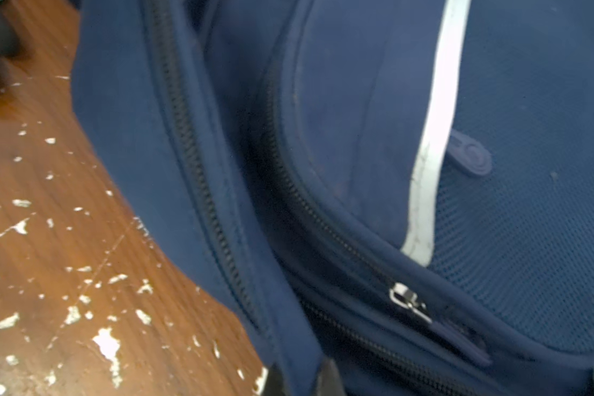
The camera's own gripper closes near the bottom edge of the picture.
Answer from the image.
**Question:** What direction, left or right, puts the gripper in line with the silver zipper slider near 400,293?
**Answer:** Right.

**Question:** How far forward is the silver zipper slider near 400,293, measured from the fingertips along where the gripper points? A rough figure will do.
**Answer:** 0.03 meters.

